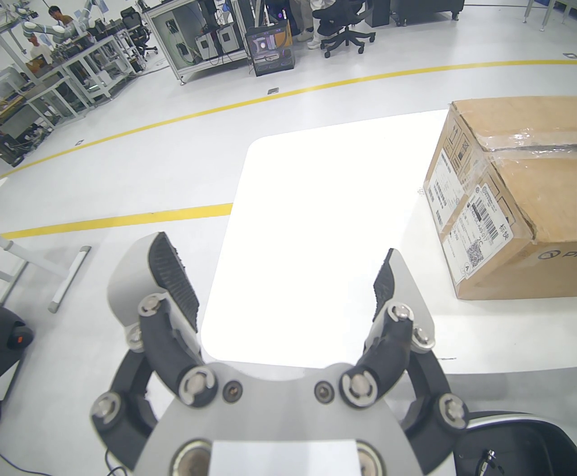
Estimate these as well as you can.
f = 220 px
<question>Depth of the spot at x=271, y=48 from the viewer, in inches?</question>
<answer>Around 92.8 in.</answer>
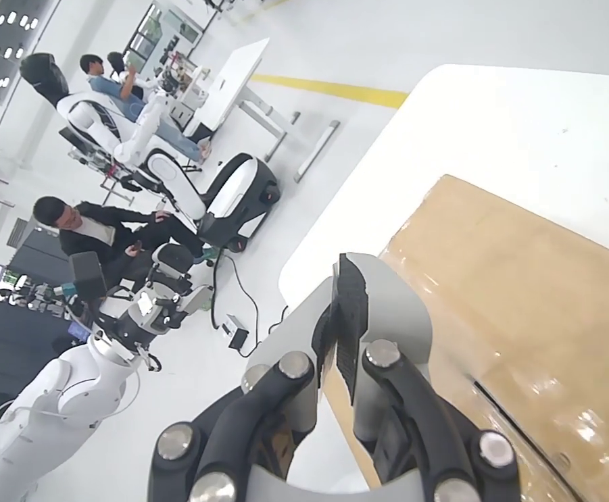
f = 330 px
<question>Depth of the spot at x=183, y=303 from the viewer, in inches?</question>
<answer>Around 18.0 in.</answer>
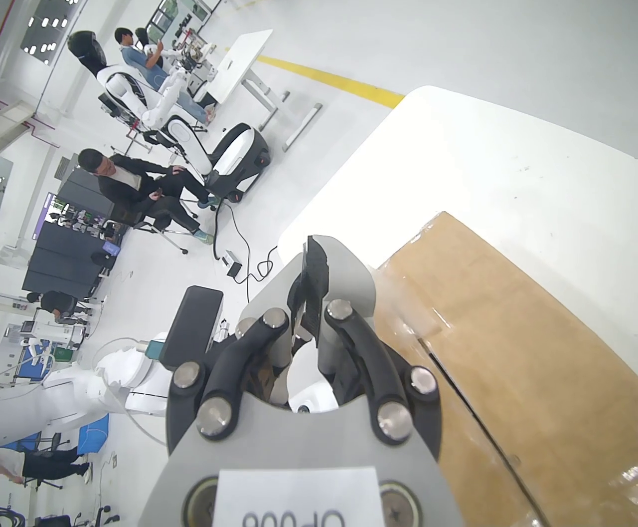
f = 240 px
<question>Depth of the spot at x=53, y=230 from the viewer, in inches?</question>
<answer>Around 153.2 in.</answer>
